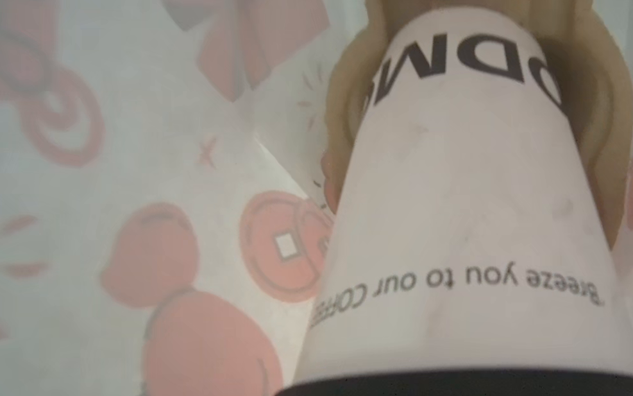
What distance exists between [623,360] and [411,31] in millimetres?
100

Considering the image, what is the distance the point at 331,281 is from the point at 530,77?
72 millimetres

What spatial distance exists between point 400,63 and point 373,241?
5.5 centimetres

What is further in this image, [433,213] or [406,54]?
[406,54]

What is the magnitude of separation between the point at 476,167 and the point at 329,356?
0.047 meters

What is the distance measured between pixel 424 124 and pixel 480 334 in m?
0.052

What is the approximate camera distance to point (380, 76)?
131 mm

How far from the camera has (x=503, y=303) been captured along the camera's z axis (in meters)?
0.069

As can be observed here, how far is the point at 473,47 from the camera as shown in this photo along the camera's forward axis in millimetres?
110

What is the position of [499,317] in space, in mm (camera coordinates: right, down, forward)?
(30, 19, 67)

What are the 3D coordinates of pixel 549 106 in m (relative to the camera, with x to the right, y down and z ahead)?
(0.061, -0.024, 0.103)

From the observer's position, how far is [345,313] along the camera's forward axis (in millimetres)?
85

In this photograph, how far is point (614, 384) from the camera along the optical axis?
55 mm

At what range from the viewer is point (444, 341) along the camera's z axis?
0.222 ft

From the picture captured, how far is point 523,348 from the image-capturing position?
0.208ft

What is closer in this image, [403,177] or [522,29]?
[403,177]

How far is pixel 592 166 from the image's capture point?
0.411ft

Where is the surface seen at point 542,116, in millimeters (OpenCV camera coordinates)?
(57, -20, 99)

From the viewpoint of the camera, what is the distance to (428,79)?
0.110 metres

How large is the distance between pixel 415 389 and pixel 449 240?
0.094 ft
